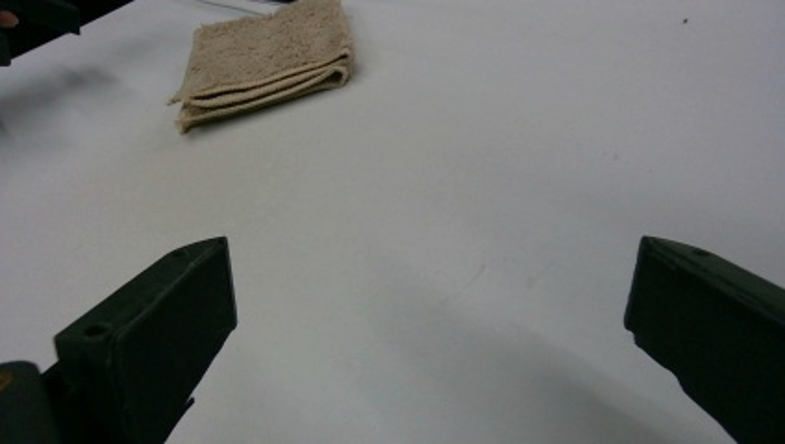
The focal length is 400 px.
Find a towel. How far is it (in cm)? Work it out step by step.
Position in the image: (273, 58)
Edges: (184, 82), (349, 33)
Size in pixels = √((349 − 184)² + (82 − 33)²) = 172 px
Real size ≈ 12.7 cm
Distance = focal length × real size / size in pixels = 400 × 12.7 / 172 = 29.5 cm
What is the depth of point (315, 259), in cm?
17.9
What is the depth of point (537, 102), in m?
0.21
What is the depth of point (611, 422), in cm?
11.6
